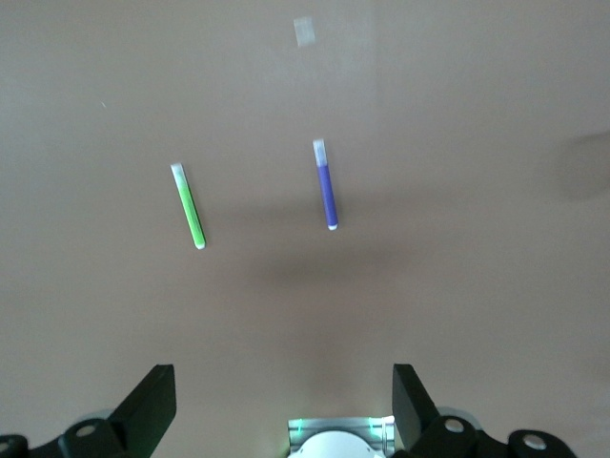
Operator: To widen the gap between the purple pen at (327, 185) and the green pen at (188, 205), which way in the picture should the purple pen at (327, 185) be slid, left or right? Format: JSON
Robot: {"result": "right"}
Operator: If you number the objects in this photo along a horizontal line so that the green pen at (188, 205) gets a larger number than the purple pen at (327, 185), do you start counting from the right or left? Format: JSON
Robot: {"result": "right"}
